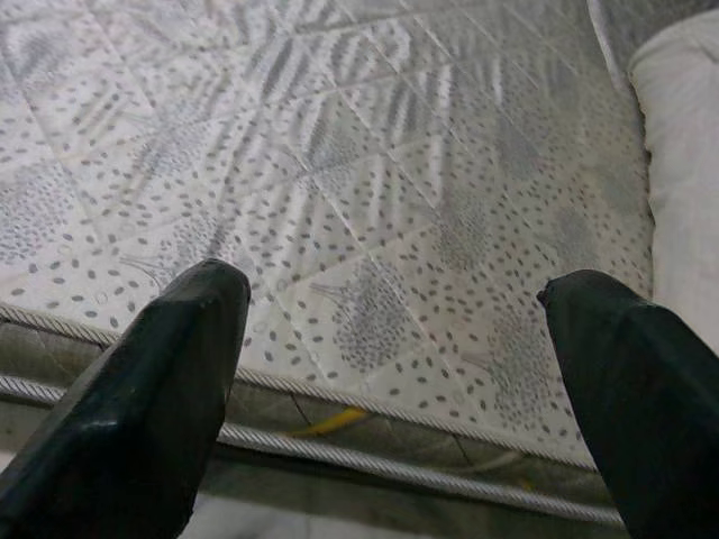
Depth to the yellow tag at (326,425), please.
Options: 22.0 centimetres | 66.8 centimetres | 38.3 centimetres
38.3 centimetres
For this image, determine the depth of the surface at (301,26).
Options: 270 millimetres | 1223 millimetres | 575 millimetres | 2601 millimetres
575 millimetres
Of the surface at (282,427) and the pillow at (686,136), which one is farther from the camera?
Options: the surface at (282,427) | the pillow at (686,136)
the pillow at (686,136)
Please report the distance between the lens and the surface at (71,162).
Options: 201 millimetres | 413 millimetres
413 millimetres
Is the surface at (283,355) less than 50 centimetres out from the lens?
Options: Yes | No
Yes
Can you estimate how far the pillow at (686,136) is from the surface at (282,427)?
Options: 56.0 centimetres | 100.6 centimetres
56.0 centimetres
